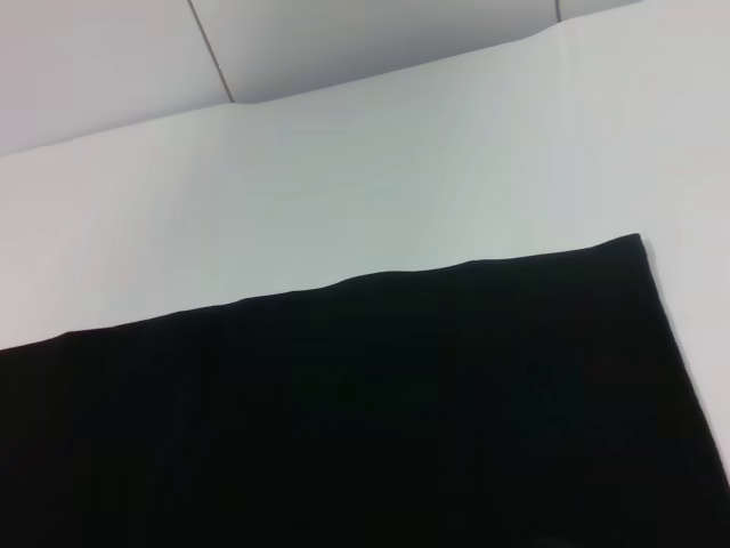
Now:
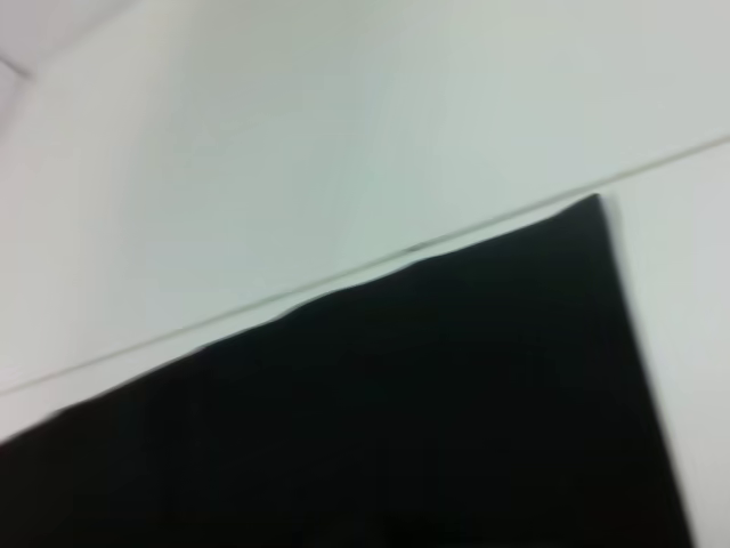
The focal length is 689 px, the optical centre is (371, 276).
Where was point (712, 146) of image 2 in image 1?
out of view
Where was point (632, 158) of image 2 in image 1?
out of view
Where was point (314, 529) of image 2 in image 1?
out of view
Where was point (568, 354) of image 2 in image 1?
out of view
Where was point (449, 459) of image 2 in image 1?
out of view
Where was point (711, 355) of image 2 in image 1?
out of view
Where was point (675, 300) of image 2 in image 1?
out of view
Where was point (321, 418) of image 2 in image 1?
out of view
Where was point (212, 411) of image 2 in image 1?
out of view
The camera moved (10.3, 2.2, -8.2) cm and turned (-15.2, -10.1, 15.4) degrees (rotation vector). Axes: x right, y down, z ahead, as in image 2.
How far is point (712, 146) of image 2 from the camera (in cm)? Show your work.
Same point in image 1: out of view, so can't triangulate
Estimated depth ≈ 31.4 cm
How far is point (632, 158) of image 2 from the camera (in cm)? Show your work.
Same point in image 1: out of view, so can't triangulate
Estimated depth ≈ 33.7 cm
